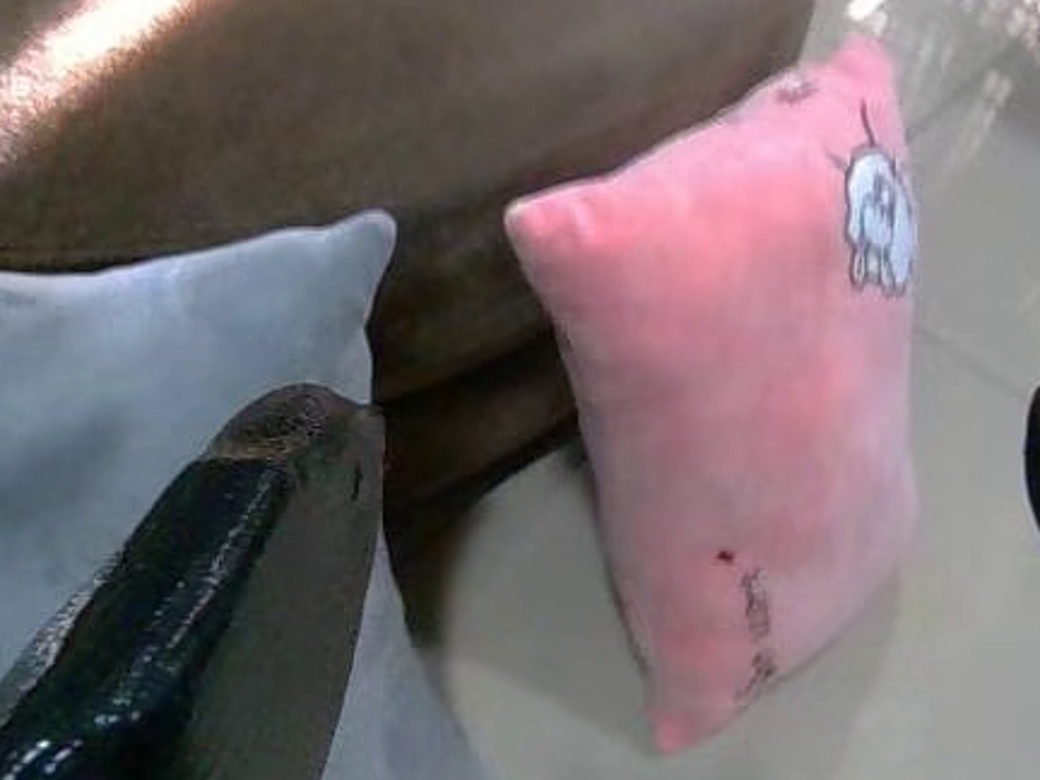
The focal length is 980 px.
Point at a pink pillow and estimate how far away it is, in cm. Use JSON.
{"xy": [754, 405], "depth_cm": 50.1}
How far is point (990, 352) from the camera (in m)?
0.868
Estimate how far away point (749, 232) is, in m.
0.463
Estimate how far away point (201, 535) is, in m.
0.068
